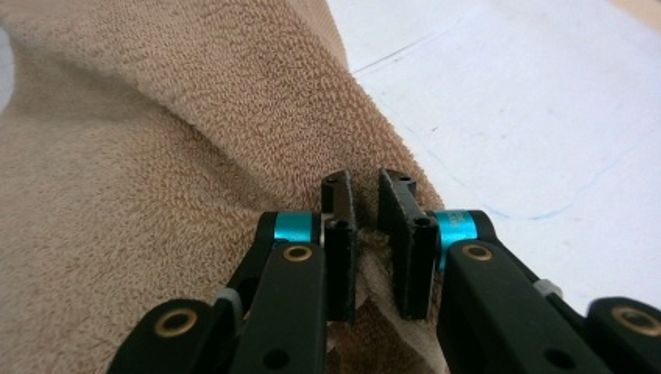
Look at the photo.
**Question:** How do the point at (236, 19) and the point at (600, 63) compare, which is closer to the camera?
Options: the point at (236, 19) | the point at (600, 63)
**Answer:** the point at (236, 19)

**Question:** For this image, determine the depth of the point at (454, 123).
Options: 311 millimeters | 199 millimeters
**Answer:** 199 millimeters

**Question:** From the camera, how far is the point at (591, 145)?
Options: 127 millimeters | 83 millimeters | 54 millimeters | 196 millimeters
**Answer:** 196 millimeters

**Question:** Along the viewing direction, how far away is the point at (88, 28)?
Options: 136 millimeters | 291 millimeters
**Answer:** 136 millimeters

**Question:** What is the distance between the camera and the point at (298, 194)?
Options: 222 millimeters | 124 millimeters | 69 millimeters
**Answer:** 124 millimeters

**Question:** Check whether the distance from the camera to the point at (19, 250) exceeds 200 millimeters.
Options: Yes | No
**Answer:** No

